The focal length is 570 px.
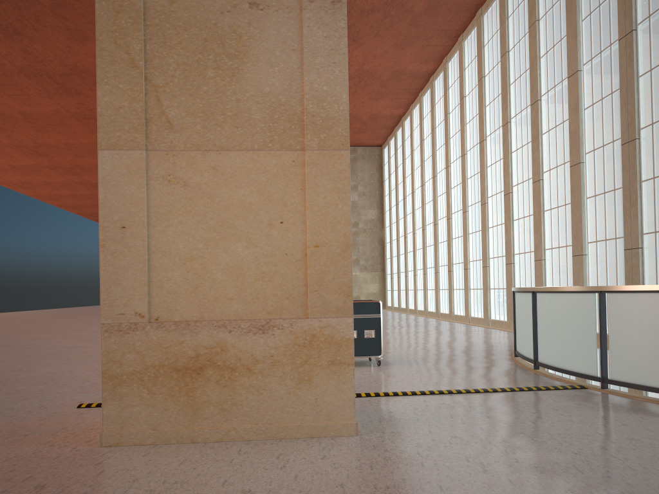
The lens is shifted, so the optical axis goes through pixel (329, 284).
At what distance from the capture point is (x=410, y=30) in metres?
34.2

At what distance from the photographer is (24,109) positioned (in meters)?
47.2

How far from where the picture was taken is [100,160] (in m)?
6.78

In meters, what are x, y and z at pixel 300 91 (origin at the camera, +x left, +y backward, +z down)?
(0.36, -7.03, -2.38)

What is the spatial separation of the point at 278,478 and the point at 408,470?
1.28 metres

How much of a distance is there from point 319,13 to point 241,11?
0.95 m

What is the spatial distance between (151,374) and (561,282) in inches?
805

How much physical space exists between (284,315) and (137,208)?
7.14ft

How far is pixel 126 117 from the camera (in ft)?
22.4

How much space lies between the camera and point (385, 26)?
110ft

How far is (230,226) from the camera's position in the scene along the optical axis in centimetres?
693

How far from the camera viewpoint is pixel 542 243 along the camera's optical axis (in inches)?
978

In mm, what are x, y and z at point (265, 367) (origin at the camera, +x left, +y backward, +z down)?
(778, -6918, 1012)

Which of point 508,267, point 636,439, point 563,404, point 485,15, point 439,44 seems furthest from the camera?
point 439,44

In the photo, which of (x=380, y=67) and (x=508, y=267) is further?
(x=380, y=67)

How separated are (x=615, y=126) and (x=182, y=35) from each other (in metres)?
17.3

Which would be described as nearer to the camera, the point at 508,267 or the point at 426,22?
the point at 508,267

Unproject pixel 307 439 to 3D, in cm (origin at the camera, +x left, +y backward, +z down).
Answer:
(26, -685, 187)

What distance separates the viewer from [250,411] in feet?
22.6

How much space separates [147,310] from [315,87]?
11.2 feet

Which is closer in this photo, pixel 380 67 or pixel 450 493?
pixel 450 493

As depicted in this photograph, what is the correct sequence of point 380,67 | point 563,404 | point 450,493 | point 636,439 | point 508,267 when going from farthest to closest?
point 380,67
point 508,267
point 563,404
point 636,439
point 450,493

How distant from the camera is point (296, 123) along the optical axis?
23.0ft
